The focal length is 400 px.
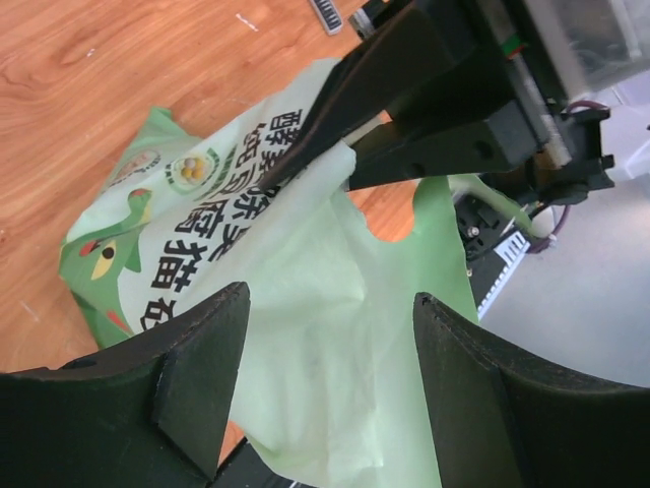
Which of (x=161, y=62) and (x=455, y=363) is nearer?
(x=455, y=363)

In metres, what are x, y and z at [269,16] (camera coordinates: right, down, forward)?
(-0.067, -0.252, 0.429)

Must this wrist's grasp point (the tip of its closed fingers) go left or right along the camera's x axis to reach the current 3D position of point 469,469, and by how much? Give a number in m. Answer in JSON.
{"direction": "right", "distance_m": 0.031}

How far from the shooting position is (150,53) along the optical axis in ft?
1.245

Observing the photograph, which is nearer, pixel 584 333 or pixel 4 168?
pixel 4 168

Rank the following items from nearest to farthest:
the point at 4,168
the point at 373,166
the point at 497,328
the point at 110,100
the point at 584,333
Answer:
the point at 373,166
the point at 4,168
the point at 110,100
the point at 497,328
the point at 584,333

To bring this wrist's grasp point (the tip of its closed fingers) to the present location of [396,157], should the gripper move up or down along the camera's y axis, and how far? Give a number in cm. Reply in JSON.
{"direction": "up", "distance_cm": 5.5}

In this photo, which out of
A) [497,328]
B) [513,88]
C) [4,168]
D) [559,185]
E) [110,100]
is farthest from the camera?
[497,328]

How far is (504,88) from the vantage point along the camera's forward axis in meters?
0.124

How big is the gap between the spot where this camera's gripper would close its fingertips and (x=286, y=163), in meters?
0.063

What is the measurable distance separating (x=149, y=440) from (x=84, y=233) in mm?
244

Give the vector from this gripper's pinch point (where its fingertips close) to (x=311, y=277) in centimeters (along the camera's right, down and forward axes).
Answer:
(-0.9, -0.5, 3.6)

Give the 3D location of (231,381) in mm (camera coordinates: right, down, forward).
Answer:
(-32, 43, 128)

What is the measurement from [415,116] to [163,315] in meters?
0.151

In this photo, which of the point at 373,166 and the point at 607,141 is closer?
the point at 373,166

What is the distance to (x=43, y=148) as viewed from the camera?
0.339m

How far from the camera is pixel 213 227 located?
0.635 feet

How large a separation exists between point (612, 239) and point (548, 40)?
0.603m

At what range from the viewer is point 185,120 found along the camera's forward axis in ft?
1.263

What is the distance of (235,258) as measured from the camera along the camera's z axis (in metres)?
0.175

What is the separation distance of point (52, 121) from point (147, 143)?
8.9 cm

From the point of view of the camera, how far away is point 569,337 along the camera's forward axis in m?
0.536

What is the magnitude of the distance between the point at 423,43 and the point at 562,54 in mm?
40

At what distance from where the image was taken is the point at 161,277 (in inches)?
7.87

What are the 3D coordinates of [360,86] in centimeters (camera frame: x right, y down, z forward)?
(1.1, -5.9, 14.5)

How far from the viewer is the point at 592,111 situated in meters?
0.373

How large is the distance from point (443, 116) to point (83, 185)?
12.94 inches
